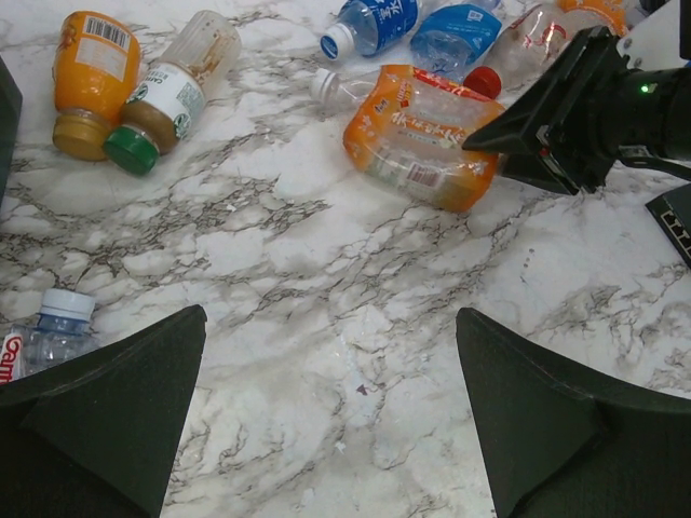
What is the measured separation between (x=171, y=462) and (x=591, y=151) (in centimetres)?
33.1

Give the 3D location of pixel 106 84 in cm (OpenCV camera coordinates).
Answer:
(-20.1, -14.9, 34.7)

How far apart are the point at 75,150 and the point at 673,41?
1.517ft

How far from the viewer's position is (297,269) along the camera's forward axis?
0.37 m

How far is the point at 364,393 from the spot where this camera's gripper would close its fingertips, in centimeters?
21.3

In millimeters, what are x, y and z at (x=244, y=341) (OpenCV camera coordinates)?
(-84, 62, 340)

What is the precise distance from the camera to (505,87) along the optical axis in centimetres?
50.9

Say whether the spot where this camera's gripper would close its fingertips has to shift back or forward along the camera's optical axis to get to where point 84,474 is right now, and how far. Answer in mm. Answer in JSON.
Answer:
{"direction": "back", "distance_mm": 67}

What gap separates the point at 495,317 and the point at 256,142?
282 mm

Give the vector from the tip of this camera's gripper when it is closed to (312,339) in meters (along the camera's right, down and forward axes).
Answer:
(-0.023, 0.043, 0.202)

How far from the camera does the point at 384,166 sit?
0.39 metres

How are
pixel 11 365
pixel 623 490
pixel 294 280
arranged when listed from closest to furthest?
pixel 623 490 → pixel 11 365 → pixel 294 280

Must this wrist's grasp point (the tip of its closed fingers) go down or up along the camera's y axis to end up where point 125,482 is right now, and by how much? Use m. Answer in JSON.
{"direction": "down", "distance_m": 0.032}

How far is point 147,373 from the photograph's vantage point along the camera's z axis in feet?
0.35

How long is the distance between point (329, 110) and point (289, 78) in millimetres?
57

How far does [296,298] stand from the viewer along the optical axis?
36.1 cm

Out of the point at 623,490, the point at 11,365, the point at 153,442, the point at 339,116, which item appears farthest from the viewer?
the point at 339,116

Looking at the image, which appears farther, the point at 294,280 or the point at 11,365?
the point at 294,280

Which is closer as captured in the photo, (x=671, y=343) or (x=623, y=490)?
(x=623, y=490)

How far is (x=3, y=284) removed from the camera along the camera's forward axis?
321 millimetres

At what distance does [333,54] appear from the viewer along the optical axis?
1.462ft

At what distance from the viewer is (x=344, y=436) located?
32.7 cm

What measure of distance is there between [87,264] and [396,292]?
258 mm

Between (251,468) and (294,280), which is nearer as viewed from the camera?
(251,468)

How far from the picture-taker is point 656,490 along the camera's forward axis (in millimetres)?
57

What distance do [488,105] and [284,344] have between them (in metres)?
0.29

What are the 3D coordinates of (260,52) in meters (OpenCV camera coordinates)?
(-0.096, -0.231, 0.457)
